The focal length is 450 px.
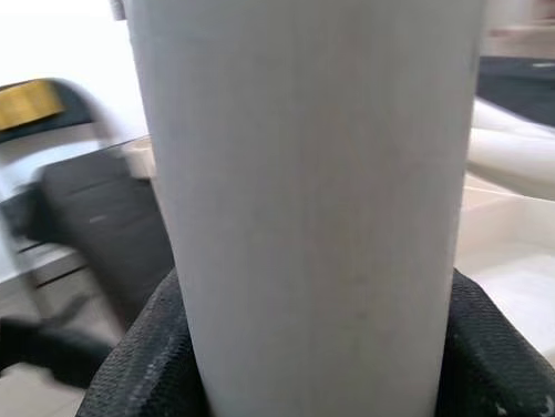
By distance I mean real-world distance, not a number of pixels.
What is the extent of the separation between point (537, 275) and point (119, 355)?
10.89 inches

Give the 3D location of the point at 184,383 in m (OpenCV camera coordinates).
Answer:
(-0.013, 0.024, 0.060)

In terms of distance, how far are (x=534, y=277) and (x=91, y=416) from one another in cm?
28.0

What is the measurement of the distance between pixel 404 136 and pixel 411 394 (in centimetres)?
3.3

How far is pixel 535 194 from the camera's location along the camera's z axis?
0.353m

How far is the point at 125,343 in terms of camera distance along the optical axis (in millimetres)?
63

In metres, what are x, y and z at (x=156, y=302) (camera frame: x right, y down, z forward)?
(-0.019, 0.015, 0.070)

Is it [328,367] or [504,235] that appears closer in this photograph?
[328,367]

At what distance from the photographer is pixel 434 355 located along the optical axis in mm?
59

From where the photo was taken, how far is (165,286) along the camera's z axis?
0.073 metres

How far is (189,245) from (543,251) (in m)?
0.304

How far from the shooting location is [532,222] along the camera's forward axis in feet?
1.037

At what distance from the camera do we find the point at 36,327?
0.635 ft

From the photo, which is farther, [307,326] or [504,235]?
[504,235]

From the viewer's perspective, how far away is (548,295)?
0.253 meters

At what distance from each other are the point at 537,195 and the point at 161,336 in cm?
36.4

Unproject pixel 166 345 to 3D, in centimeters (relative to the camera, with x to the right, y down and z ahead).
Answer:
(-1.5, 1.9, 6.2)

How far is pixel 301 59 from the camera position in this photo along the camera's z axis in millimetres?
48

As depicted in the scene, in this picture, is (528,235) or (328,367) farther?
(528,235)

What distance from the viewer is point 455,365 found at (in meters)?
0.061

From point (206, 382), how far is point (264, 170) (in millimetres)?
31
